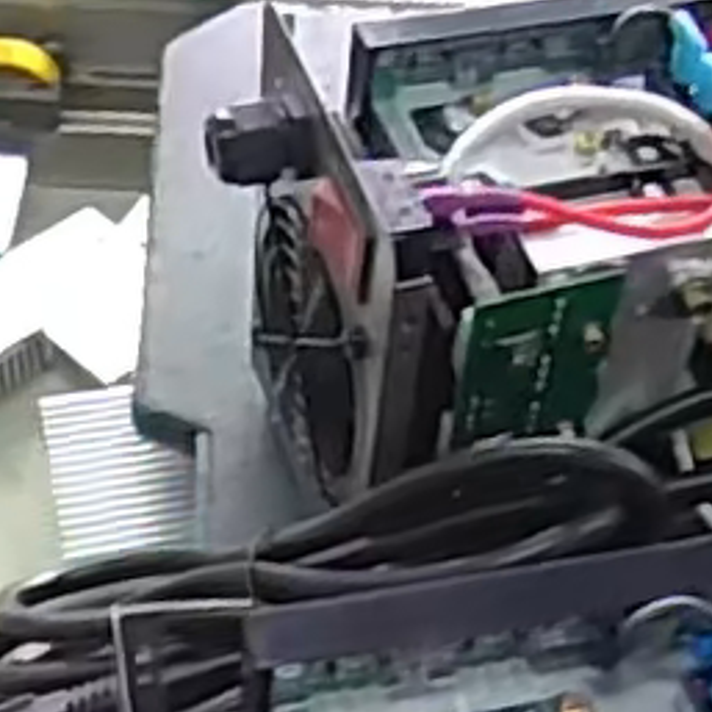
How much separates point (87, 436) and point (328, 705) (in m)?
0.309

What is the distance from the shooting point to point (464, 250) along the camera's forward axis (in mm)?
430

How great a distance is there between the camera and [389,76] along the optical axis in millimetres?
460

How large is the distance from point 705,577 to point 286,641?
0.295ft

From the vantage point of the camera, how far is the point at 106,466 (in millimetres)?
606

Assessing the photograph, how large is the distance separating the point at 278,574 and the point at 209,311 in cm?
16.4

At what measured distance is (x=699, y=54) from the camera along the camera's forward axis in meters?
0.456

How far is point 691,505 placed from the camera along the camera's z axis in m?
0.504

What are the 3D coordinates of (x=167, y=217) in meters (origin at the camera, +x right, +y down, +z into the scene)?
(-0.076, -0.056, 0.623)

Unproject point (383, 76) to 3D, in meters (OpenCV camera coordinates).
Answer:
(0.008, -0.084, 0.460)

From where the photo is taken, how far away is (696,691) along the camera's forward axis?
1.058 ft

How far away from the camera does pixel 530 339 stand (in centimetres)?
42.6

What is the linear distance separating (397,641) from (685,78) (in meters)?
0.220

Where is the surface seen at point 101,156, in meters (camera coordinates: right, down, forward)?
(-0.121, -0.095, 0.736)

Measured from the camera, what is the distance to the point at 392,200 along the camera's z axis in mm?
398

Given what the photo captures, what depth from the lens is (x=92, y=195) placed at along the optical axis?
28.85 inches
